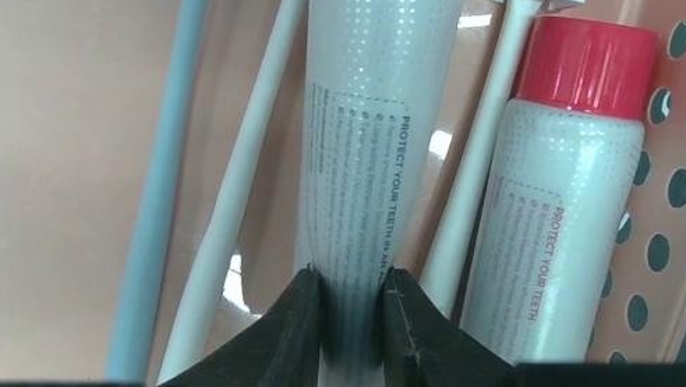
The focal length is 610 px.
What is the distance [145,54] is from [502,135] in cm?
8.6

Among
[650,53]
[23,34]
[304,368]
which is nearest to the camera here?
[304,368]

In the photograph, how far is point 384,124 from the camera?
0.399 feet

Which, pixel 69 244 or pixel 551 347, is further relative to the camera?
pixel 69 244

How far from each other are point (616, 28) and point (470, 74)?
1.43 inches

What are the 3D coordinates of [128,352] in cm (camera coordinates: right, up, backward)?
(-5.8, -4.4, -16.5)

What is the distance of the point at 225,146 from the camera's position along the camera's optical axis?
0.500ft

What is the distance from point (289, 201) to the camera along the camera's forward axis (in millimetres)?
157

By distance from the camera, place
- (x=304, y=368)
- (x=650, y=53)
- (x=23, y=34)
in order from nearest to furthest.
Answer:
(x=304, y=368) → (x=650, y=53) → (x=23, y=34)

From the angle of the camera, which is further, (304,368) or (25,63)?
(25,63)

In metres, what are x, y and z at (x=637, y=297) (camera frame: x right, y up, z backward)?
(0.065, -0.023, -0.131)

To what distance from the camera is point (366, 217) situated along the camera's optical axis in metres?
0.13

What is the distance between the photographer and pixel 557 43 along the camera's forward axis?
126 millimetres

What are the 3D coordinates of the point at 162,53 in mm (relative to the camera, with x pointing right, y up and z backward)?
(-43, 33, -146)

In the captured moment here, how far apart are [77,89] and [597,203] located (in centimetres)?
12.4

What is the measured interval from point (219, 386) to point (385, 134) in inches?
2.49

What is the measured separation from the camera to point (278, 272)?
0.16 meters

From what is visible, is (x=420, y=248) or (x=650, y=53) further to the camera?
(x=420, y=248)

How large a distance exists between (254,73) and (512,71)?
61 millimetres

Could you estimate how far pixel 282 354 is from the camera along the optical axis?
0.09 metres

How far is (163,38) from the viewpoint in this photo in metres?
0.14

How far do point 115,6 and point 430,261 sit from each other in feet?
0.33

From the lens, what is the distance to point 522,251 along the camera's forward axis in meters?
0.14
